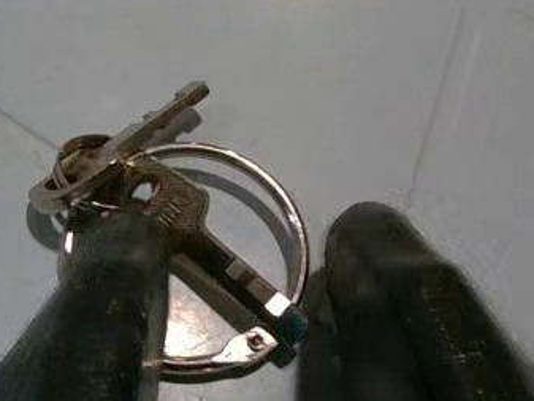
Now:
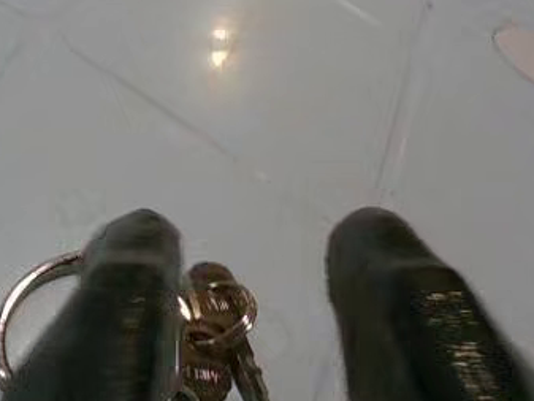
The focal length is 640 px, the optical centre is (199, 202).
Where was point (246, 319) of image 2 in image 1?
moved
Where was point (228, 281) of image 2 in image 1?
moved
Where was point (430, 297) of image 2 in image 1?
on the gripper
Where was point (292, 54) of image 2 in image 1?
out of view
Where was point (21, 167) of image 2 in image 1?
out of view
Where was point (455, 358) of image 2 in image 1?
on the gripper
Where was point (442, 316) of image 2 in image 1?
on the gripper
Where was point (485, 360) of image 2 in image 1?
on the gripper
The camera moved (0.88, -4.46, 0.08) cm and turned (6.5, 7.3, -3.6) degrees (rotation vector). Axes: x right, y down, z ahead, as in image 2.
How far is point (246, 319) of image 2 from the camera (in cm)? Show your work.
Match in image 1: it moved, so can't triangulate
Depth ≈ 14.4 cm
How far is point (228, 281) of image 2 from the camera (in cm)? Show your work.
Match in image 1: it moved, so can't triangulate
Depth ≈ 15.0 cm
